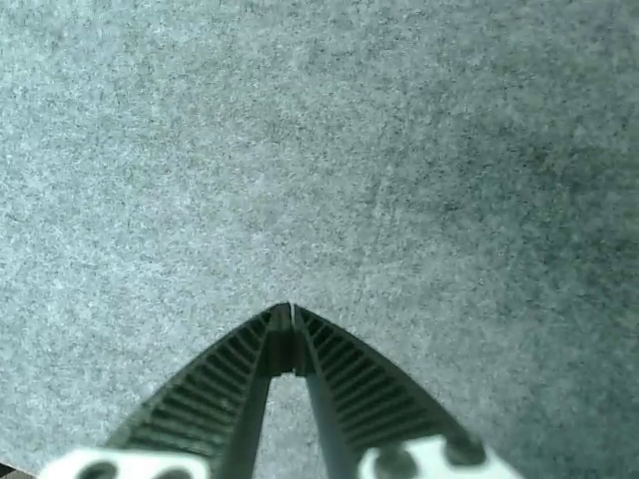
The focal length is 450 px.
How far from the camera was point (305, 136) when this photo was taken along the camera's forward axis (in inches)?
10.17

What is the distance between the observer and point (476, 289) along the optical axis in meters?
0.25

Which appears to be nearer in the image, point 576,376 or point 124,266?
point 576,376

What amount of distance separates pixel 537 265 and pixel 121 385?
0.26m

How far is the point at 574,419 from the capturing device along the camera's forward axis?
252mm

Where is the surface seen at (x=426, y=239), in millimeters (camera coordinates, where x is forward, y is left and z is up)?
(255, -61, 0)

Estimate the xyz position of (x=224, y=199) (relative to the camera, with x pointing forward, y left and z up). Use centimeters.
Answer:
(26.7, 5.6, 2.4)

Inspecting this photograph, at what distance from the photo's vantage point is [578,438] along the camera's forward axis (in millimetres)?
252

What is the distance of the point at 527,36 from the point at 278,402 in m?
0.25

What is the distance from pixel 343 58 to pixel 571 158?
13.5cm

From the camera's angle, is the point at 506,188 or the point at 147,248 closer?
the point at 506,188

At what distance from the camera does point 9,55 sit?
0.905ft

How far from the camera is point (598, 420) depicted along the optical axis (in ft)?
0.82

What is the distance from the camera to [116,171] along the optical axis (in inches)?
10.80

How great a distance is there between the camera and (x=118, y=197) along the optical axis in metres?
0.28

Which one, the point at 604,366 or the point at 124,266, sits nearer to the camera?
the point at 604,366

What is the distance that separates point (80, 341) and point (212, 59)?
191 mm

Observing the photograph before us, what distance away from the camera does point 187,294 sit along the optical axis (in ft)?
0.90

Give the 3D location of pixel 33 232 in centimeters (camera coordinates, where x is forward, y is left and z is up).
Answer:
(28.3, 17.8, 0.5)

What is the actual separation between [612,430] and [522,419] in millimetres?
49

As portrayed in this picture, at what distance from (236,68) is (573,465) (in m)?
0.29
